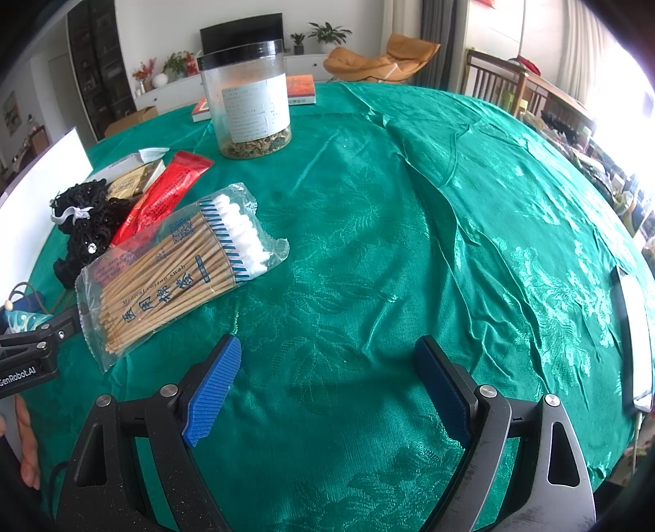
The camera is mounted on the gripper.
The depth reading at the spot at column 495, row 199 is 0.19 meters.
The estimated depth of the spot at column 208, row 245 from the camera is 0.13 meters.
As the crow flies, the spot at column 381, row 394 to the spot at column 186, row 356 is 0.10 meters.
